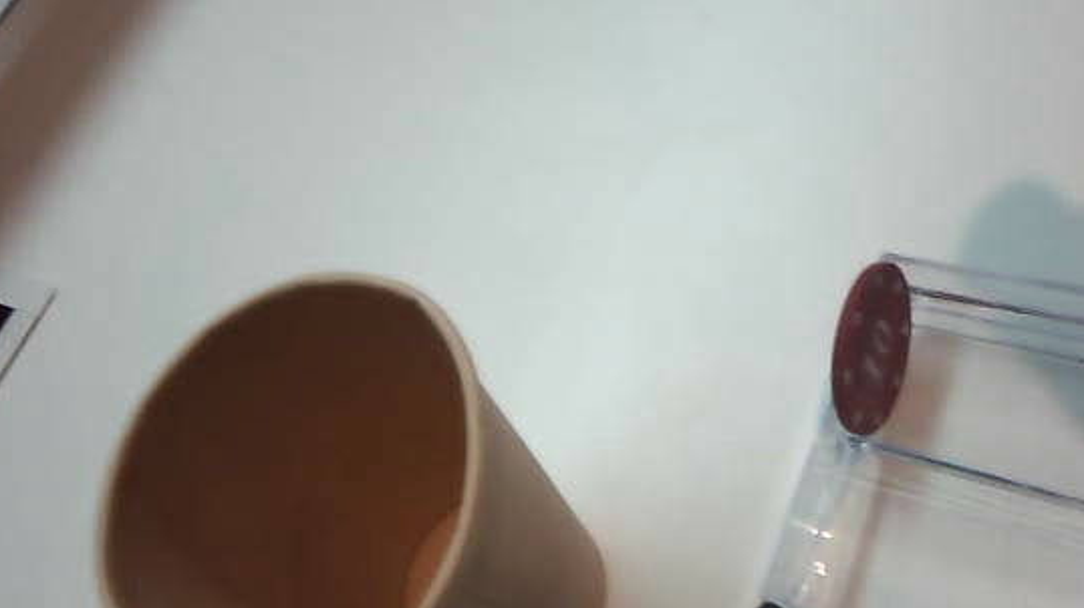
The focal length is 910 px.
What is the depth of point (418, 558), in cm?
23.6
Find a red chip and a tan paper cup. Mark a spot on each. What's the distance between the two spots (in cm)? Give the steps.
Red chip: at (871, 343), depth: about 19.7 cm
Tan paper cup: at (333, 528), depth: about 21.0 cm
Difference across the image: about 12.6 cm
Depth difference = 21.0 - 19.7 = 1.3 cm
Straight-line distance = sqrt(difference across the image^2 + depth difference^2) = sqrt(12.6^2 + 1.3^2) = 12.7 cm
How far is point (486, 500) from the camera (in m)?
0.14
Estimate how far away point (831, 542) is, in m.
0.21
